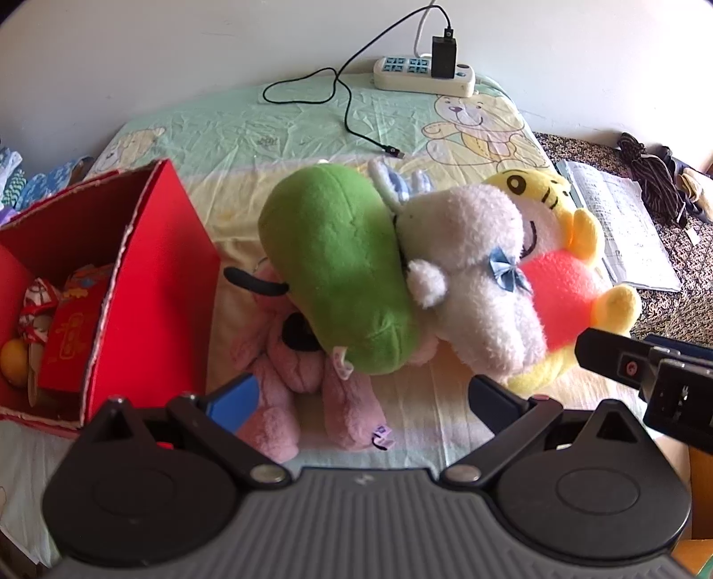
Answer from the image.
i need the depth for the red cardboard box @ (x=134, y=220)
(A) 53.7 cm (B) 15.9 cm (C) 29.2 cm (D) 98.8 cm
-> (B) 15.9 cm
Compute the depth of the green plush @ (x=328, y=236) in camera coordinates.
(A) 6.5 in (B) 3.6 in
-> (A) 6.5 in
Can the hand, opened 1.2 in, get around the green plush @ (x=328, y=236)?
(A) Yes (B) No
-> (B) No
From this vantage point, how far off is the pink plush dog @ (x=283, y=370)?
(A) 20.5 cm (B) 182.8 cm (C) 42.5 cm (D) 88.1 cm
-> (A) 20.5 cm
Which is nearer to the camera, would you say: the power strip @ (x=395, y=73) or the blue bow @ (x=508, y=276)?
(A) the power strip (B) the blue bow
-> (B) the blue bow
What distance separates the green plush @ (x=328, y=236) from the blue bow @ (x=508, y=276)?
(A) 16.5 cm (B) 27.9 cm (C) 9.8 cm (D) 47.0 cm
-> (C) 9.8 cm
